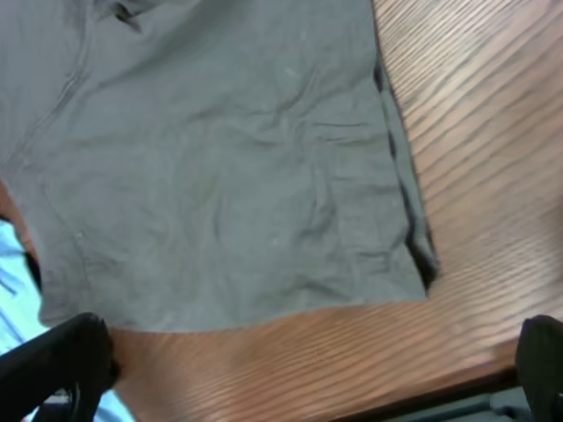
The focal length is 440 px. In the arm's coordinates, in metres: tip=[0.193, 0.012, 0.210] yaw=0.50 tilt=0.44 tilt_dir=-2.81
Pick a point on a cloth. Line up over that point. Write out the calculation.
Cloth: at (152, 62)
Going straight down, the gripper lands at: (460, 122)
Error right in the image ≈ -0.263 m
Error up in the image ≈ 0.024 m
Image right, in the arm's axes = (cos(yaw), sin(yaw)) = (cos(0.50), sin(0.50)) = (0.878, 0.479)
Image up, in the arm's axes = (-sin(yaw), cos(yaw)) = (-0.479, 0.878)
Move = error right × image right + error up × image up = -0.263 × (0.878, 0.479) + 0.024 × (-0.479, 0.878) = (-0.242, -0.105) m
New position = tip + move = (0.193, 0.012) + (-0.242, -0.105) = (-0.049, -0.093) m
Length of the move = √((-0.242)² + (-0.105)²) = 0.264 m
Lined up to begin with (within 0.02 m)? 0.264 ≥ 0.02, so no
